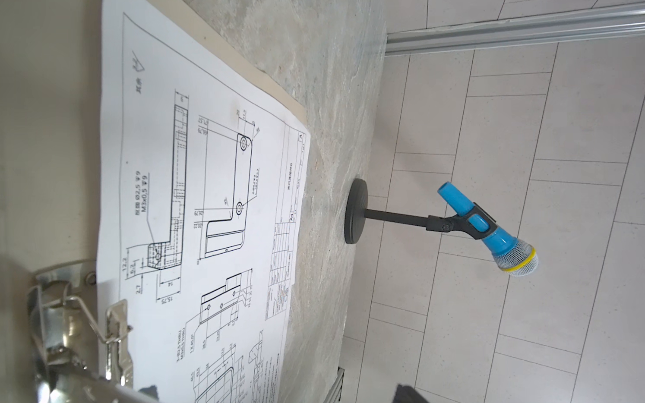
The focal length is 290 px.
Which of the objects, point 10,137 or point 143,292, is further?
point 143,292

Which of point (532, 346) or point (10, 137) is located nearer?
point (10, 137)

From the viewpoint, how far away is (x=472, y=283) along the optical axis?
655mm

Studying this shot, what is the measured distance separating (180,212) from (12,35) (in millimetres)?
81

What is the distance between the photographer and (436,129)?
0.700 m

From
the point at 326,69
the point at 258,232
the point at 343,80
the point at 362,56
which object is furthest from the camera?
the point at 362,56

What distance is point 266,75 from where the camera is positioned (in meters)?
0.205

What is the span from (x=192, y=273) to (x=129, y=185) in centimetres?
5.9

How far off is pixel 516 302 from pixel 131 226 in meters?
0.725

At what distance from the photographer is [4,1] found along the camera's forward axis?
0.071 metres

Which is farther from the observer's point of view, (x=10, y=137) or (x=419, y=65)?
(x=419, y=65)

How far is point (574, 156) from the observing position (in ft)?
2.075

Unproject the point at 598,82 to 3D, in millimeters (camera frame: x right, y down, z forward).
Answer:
(486, -194, 632)

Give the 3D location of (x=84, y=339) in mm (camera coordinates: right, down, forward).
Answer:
(-91, 49, 92)

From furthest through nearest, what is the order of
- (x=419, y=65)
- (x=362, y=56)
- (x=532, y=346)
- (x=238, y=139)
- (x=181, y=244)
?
(x=419, y=65)
(x=532, y=346)
(x=362, y=56)
(x=238, y=139)
(x=181, y=244)

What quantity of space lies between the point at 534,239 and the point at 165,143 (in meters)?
0.709

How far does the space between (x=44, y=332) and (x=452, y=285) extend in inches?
27.75

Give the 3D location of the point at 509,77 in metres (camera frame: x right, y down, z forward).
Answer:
(0.362, -0.224, 0.669)

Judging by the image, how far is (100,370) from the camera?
99mm

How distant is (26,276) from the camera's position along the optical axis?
2.95 inches

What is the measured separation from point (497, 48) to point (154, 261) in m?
0.760

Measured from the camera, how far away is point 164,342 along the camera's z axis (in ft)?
0.429

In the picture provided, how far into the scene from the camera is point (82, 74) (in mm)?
90
